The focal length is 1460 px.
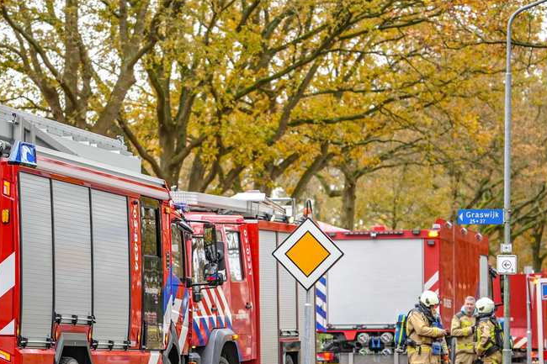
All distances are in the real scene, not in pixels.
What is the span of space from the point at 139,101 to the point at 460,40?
1089cm

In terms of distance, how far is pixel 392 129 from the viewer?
120ft

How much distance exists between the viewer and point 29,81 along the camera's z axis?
30886mm

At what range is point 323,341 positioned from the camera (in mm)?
29830

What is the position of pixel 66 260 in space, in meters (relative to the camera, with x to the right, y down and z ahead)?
(-2.23, 0.84, 15.65)

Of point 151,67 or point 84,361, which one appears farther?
point 151,67

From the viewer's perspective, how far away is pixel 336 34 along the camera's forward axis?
32589 mm

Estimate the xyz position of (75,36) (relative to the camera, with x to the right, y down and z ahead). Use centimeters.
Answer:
(-372, -273, 2749)

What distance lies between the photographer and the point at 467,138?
4424 cm

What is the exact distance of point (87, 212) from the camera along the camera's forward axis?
53.4 feet

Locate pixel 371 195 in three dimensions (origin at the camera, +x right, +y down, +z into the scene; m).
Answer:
(3.82, 0.53, 57.15)

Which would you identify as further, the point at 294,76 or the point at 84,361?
the point at 294,76

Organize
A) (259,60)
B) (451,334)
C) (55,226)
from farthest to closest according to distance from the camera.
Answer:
(259,60), (451,334), (55,226)

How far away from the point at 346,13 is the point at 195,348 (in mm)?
13125

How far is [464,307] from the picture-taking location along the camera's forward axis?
23995 mm

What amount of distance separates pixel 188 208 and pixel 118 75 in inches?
319

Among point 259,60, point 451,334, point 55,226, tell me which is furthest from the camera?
point 259,60

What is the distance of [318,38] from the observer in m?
33.9

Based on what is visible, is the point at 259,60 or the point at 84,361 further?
the point at 259,60

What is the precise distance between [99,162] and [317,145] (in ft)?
67.1

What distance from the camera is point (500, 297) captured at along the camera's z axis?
3765cm

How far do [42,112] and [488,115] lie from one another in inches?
814

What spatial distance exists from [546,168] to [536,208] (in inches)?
201
